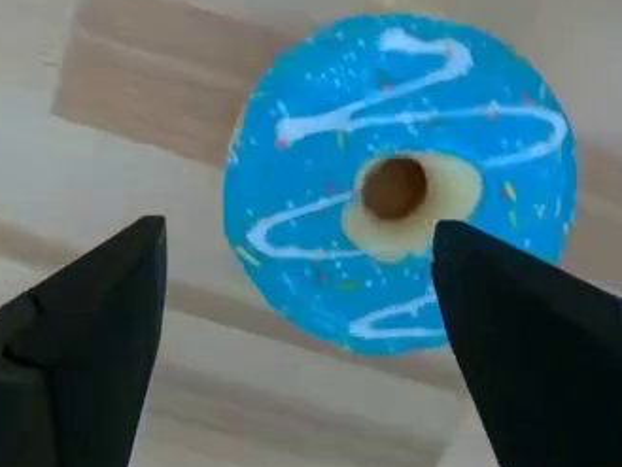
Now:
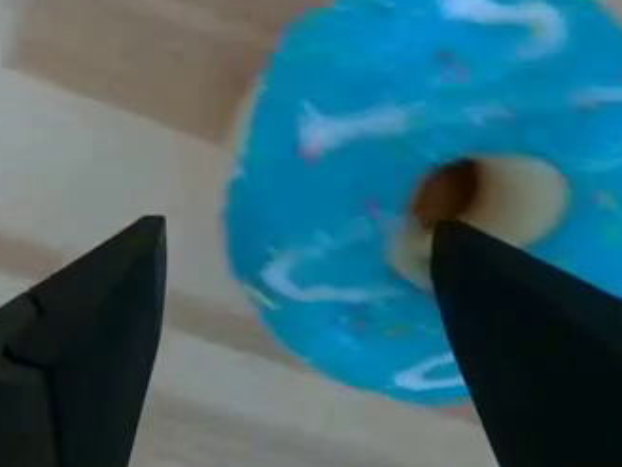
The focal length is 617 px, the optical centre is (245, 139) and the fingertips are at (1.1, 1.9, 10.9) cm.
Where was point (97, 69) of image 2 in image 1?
[120, 112]
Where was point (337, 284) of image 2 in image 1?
[302, 245]
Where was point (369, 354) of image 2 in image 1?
[328, 304]
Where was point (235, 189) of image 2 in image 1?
[229, 175]
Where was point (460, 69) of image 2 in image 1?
[394, 87]
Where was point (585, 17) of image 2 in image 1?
[485, 50]
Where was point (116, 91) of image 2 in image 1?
[135, 129]
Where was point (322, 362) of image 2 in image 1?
[291, 312]
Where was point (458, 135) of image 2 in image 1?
[393, 136]
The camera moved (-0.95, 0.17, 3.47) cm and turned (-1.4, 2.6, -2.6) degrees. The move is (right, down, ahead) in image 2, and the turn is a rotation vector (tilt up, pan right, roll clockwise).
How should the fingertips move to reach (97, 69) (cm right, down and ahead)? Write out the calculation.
Same point in image 1: (120, 112)
Lens distortion: small, but the point shifts too little to triangulate reliably
Depth by eye ≈ 12.1 cm
Right of the camera = (x - centre x) * depth / focal length = (97 - 245) * 12.1 / 617 = -2.9 cm
Down from the camera = (y - centre y) * depth / focal length = (69 - 139) * 12.1 / 617 = -1.4 cm
From the fingertips = (right, down, depth) - fingertips = (-2.9, -1.4, 12.1) - (1.1, 1.9, 10.9) = (-4.0, -3.3, 1.2) cm
Is that point where the fingertips would close? no
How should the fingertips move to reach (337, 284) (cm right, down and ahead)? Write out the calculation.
Same point in image 1: (302, 245)
Lens distortion: small
Corrected for the turn = (302, 245) rotated by (1.4, -2.6, 2.6) degrees = (269, 231)
Disparity in x = 269 - 337 = -68 px
Pixels from centre = 269 - 245 = 24 px
Depth = (focal length * move right - pixels from centre * move ahead) / disparity = (617 * (-0.95) - 24 * 3.47) / (-68) = (-586.15 - 83.28) / (-68) = -669.43 / (-68) = 9.8 cm
Right of the camera = (x - centre x) * depth / focal length = (337 - 245) * 9.8 / 617 = 1.5 cm
Down from the camera = (y - centre y) * depth / focal length = (284 - 139) * 9.8 / 617 = 2.3 cm
From the fingertips = (right, down, depth) - fingertips = (1.5, 2.3, 9.8) - (1.1, 1.9, 10.9) = (0.4, 0.4, -1.1) cm
Is that point where the fingertips would close? yes
